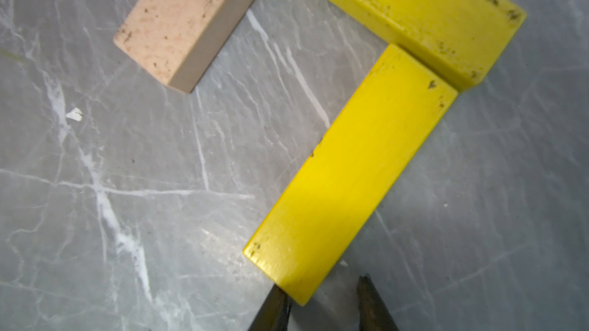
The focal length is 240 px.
The forward distance from the fingertips along the gripper's pointing direction to the top yellow bar at column 421, row 2 is 0.039 metres.
To bring the tool in line with the top yellow bar at column 421, row 2, nudge it right.
In the gripper's camera frame, the direction toward the top yellow bar at column 421, row 2 is up.
